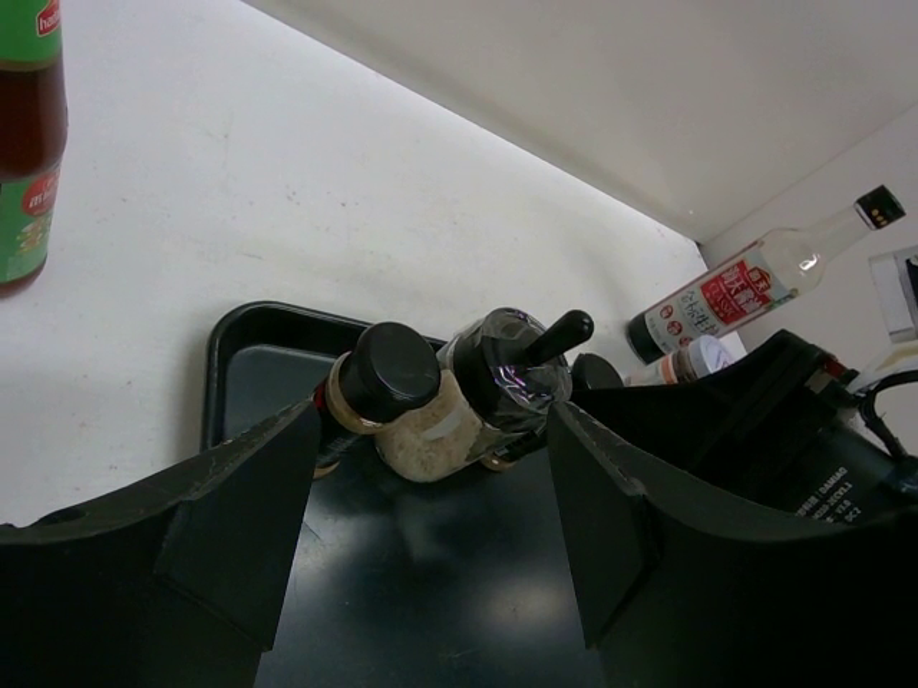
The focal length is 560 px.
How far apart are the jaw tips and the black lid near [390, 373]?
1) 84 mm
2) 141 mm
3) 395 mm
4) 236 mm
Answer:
1
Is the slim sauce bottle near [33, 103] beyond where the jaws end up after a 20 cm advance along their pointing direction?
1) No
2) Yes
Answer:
1
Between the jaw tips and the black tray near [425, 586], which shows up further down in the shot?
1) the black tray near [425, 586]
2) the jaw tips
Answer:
1
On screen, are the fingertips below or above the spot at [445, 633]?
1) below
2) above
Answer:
2
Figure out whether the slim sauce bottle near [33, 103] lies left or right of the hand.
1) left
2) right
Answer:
1
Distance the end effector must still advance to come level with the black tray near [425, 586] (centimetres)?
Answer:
1.4 cm
